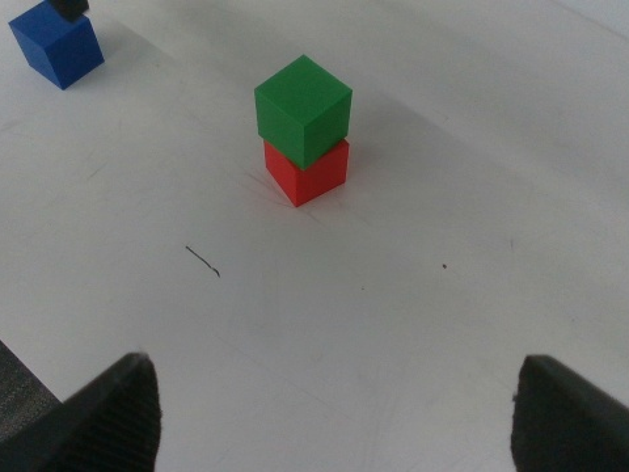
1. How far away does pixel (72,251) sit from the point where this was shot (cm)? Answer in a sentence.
From the lens, pixel (72,251) is about 45.1 cm away.
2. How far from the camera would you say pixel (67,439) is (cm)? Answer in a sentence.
Measured from the camera, pixel (67,439) is 8.0 cm away.
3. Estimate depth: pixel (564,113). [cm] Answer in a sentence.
The range from the camera to pixel (564,113) is 54.9 cm.
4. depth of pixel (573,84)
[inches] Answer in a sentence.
Pixel (573,84) sits 22.4 in from the camera.
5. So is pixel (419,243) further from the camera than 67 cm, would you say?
no
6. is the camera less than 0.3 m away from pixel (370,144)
no
